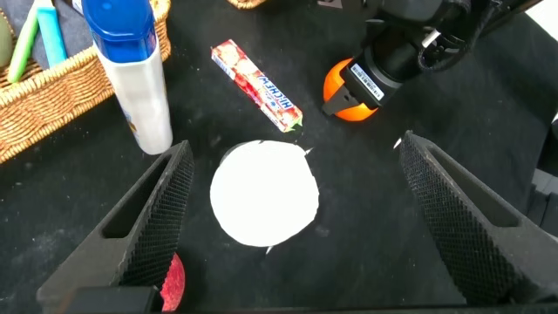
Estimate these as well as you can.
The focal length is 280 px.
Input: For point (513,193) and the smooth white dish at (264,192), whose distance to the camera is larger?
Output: point (513,193)
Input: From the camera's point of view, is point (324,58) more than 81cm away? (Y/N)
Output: N
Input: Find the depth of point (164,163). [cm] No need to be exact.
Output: 10
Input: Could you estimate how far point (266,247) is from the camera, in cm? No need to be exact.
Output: 28
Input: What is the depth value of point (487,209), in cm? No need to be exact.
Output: 8
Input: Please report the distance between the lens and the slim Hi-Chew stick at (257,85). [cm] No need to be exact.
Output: 32
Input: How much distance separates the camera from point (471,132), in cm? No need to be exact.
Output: 41
